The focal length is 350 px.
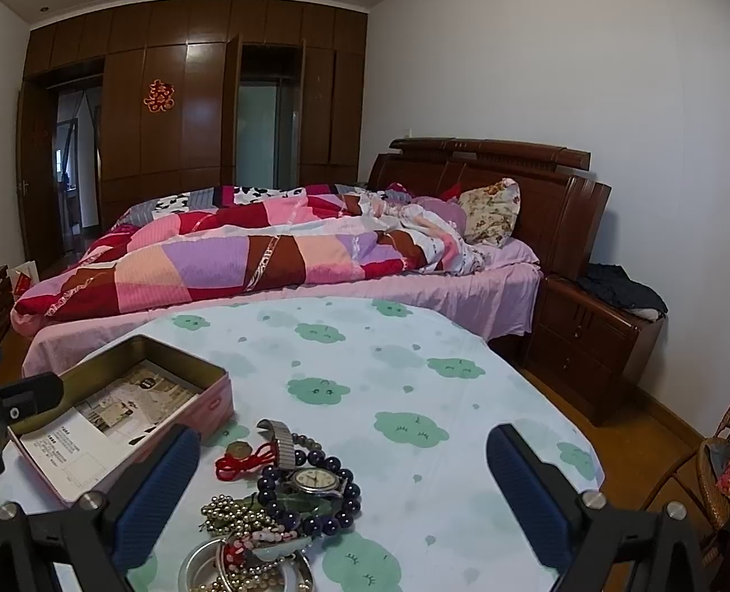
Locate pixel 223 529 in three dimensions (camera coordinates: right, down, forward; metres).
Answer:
(-0.089, 0.149, 0.172)

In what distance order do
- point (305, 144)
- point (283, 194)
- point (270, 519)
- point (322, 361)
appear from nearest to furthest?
point (270, 519) → point (322, 361) → point (283, 194) → point (305, 144)

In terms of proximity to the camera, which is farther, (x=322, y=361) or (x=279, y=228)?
(x=279, y=228)

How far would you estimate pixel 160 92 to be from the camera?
237.8 centimetres

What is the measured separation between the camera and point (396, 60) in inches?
106.56

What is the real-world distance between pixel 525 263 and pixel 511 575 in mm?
1513

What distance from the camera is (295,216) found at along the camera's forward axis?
130.4cm

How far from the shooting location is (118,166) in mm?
2451

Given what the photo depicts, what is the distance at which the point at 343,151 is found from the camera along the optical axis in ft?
11.37

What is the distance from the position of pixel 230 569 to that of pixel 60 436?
223 millimetres

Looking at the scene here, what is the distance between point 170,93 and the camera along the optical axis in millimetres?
2435

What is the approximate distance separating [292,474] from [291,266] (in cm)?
82.8

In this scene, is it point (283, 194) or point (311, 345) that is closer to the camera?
point (311, 345)

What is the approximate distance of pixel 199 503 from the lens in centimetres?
20.4

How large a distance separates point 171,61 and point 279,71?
1260mm

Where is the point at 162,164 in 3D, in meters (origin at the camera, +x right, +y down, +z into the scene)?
(-1.849, -1.285, 2.668)

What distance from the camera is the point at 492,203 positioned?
5.304 feet

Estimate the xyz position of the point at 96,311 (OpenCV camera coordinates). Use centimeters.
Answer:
(-71.3, 2.4, 72.3)

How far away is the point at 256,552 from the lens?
0.15 m

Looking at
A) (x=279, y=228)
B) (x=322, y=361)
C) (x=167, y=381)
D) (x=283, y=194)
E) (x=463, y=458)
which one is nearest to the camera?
(x=463, y=458)

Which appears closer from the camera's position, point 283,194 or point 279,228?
point 279,228

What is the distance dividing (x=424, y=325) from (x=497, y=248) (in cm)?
114.5

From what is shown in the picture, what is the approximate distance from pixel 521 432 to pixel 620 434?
132.1cm
